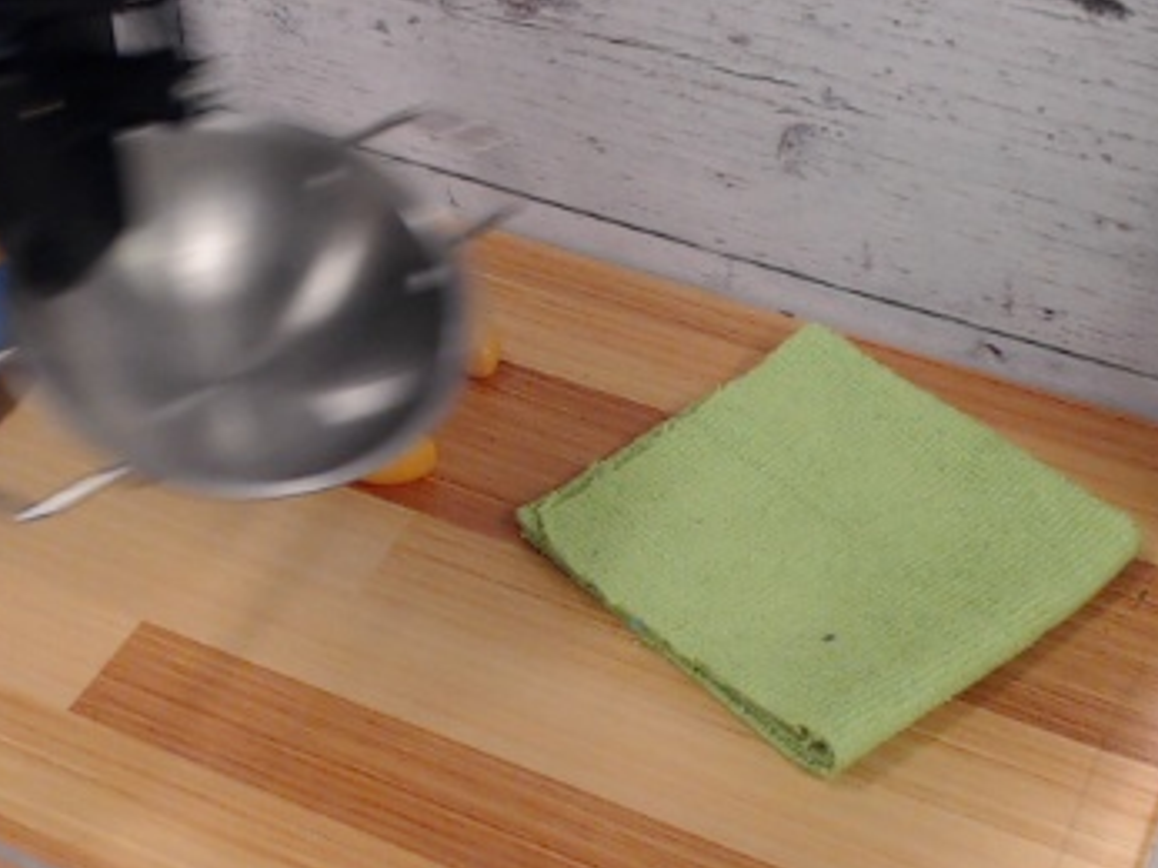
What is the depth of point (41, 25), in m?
0.392
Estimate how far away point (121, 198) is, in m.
0.426
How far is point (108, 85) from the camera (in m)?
0.388
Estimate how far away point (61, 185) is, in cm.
40.1
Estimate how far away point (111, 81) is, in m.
0.387
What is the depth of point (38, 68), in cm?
38.7
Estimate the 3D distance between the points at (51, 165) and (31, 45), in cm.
2.3
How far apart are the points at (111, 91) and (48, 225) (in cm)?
3.7
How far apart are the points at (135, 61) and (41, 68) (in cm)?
1.8
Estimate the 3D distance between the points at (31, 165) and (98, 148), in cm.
2.0
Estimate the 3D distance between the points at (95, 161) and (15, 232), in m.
0.024
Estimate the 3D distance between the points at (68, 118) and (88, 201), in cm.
1.9
